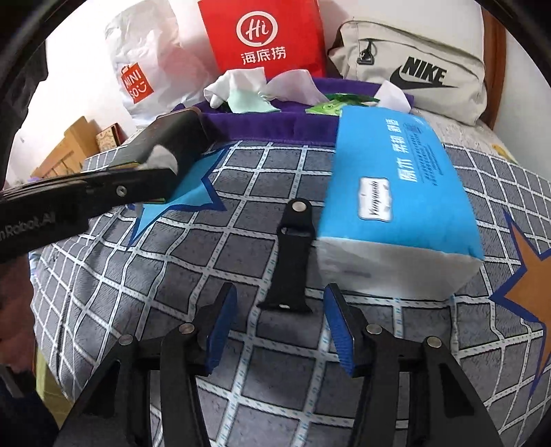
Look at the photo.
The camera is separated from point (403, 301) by 11 cm.
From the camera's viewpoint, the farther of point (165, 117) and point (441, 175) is point (165, 117).
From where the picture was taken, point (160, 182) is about 10 cm away.
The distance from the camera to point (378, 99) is 21 cm.
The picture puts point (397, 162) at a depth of 10 cm.
